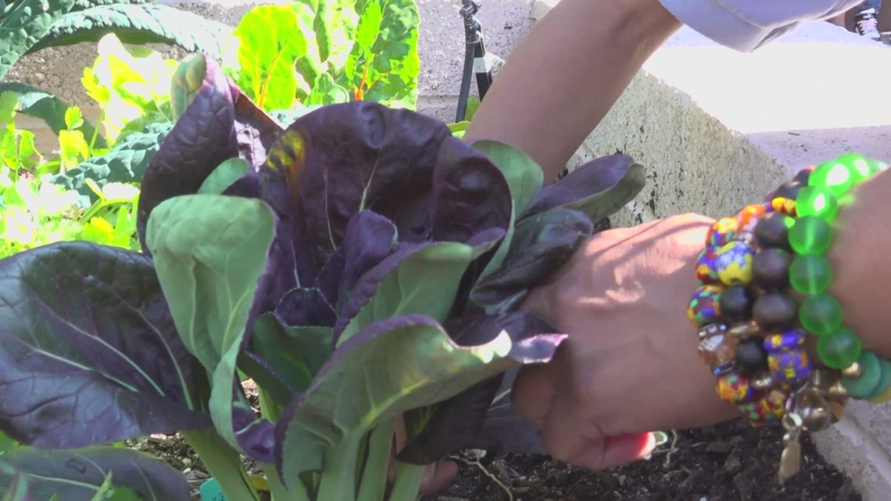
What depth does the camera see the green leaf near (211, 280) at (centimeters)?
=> about 46.1 cm
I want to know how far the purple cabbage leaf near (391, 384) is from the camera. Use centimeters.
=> about 44.8 cm
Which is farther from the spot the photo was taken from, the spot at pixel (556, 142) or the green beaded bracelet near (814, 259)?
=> the spot at pixel (556, 142)
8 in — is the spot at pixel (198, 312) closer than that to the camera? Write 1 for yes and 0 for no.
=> 0
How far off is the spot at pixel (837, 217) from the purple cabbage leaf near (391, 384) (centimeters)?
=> about 15.5 cm
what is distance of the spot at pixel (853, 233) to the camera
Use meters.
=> about 0.437 m
